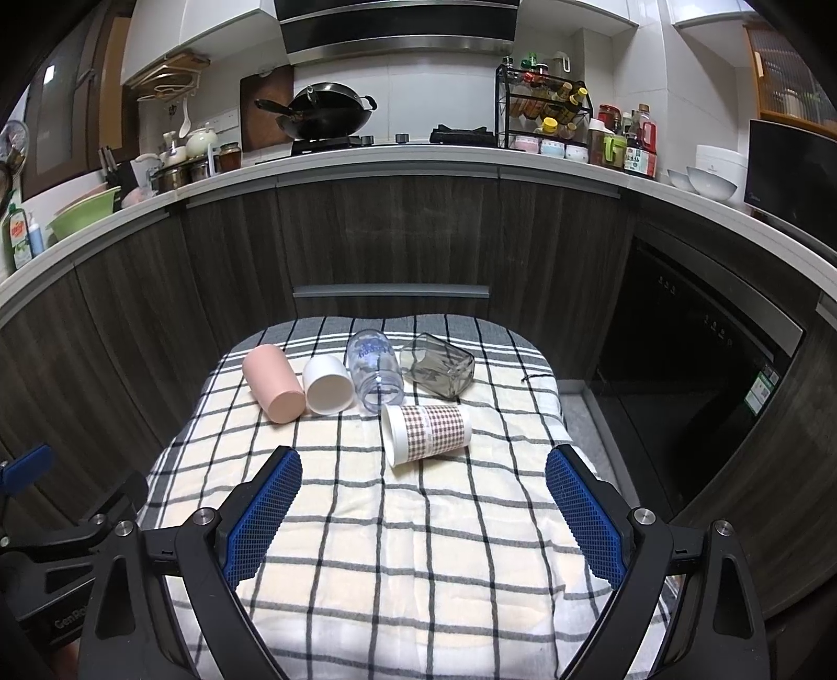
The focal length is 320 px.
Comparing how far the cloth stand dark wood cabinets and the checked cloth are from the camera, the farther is the cloth stand dark wood cabinets.
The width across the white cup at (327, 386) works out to 7 cm.
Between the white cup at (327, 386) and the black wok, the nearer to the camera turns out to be the white cup.
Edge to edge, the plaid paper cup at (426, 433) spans 6 cm.
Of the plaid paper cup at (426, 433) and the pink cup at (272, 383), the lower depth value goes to the plaid paper cup.
